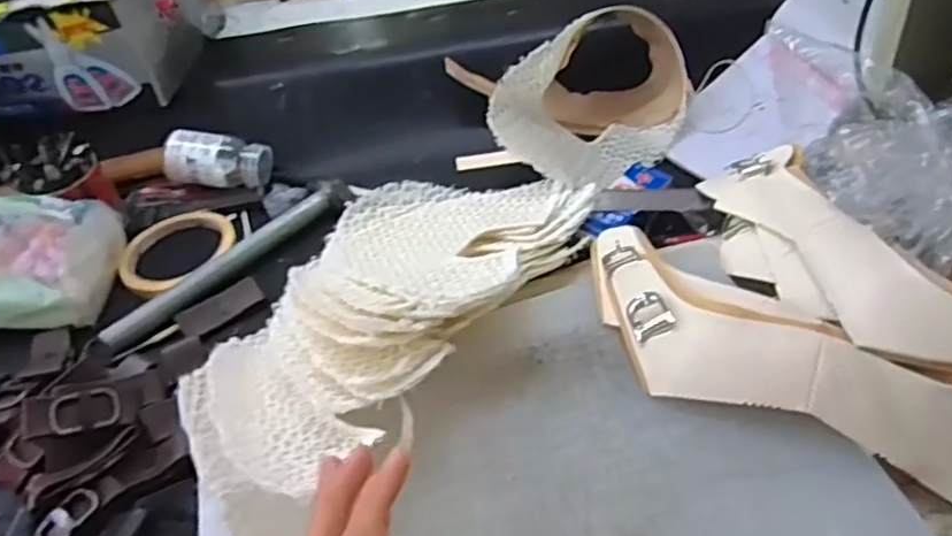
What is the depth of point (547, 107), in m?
0.605
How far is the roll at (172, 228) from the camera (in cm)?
61.6
